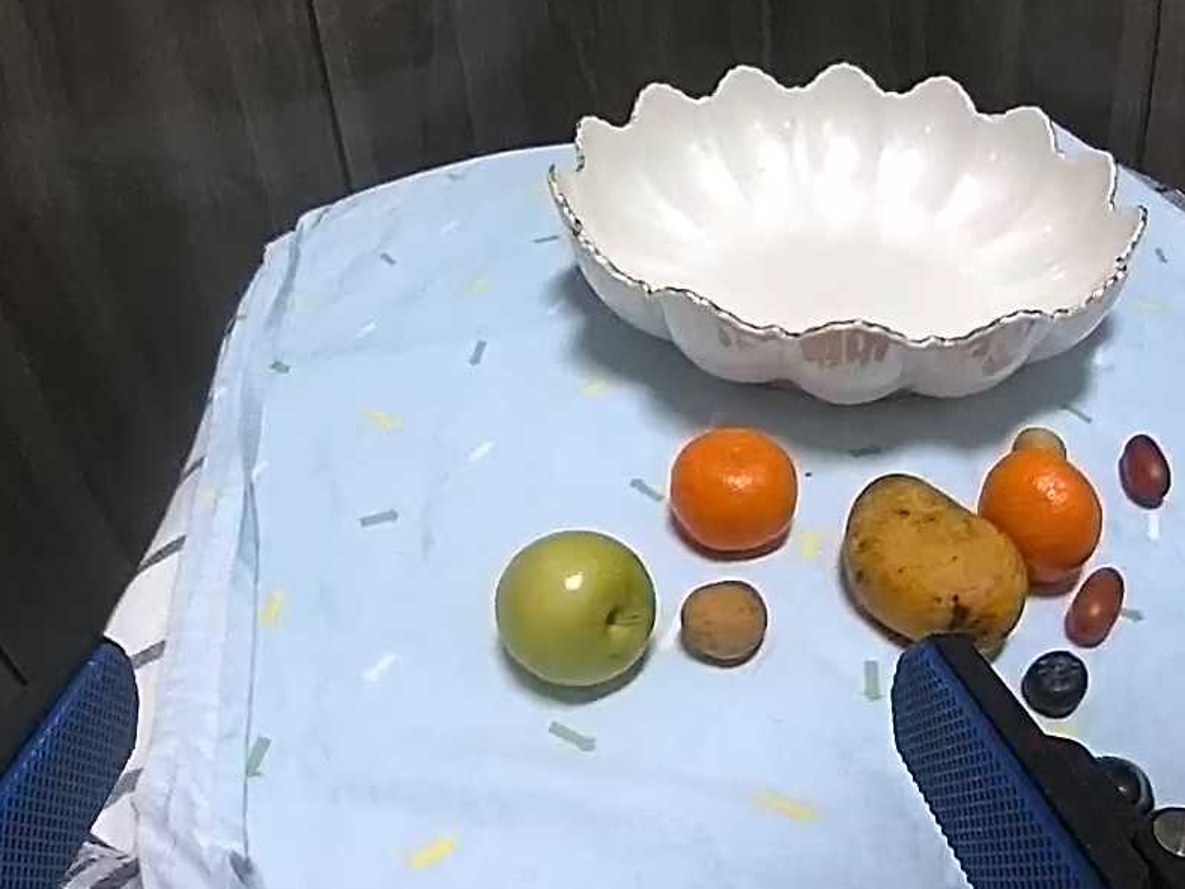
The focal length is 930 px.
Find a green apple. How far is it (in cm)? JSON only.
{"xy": [579, 605], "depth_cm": 25.9}
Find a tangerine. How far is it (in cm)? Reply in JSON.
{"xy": [737, 483], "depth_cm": 30.3}
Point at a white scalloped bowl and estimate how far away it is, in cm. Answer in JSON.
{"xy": [845, 239], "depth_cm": 47.7}
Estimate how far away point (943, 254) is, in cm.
45.1
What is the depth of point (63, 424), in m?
0.600
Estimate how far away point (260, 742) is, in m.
0.268
